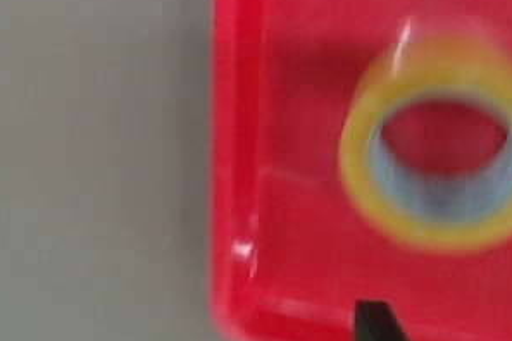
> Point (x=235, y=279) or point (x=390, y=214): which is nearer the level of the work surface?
point (x=235, y=279)
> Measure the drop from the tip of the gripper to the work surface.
265 millimetres
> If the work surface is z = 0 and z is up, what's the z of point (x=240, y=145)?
21 millimetres
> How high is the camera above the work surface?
387 millimetres
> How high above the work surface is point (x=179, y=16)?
0 millimetres
